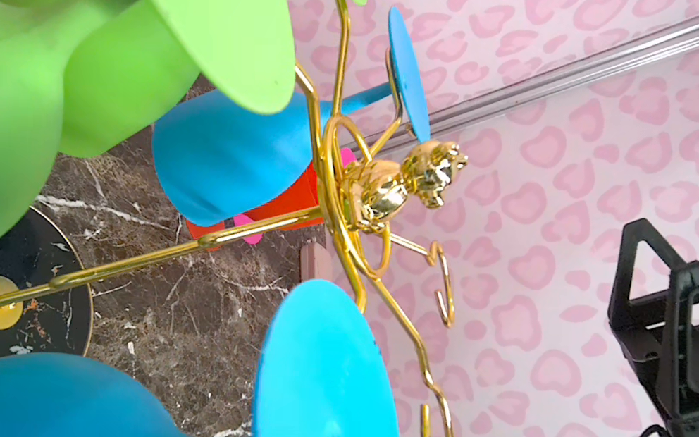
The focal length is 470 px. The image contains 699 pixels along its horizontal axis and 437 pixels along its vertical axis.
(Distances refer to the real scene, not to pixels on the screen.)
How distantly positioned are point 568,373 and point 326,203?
725 millimetres

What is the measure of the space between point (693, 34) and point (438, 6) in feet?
1.375

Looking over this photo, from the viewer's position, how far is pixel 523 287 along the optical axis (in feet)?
2.765

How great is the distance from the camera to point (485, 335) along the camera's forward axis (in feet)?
2.761

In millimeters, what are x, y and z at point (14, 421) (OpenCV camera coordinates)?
(-98, 55, 124)

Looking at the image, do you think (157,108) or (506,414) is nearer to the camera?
(157,108)

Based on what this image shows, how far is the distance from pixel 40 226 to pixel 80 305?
6.8cm

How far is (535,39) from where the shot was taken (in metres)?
0.826

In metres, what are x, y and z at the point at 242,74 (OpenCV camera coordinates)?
(-0.024, -0.028, 0.105)

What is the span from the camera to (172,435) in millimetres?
130

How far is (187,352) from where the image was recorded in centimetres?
49.0

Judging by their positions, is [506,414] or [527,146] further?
[527,146]

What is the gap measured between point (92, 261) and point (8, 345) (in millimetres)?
108

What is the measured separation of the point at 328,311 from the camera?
11.4 centimetres

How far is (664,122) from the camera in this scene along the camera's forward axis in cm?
83.7

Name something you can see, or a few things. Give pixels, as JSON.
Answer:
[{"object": "gold wire wine glass rack", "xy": [376, 194]}]

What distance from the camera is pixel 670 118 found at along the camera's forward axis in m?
0.835

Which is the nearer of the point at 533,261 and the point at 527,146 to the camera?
the point at 533,261
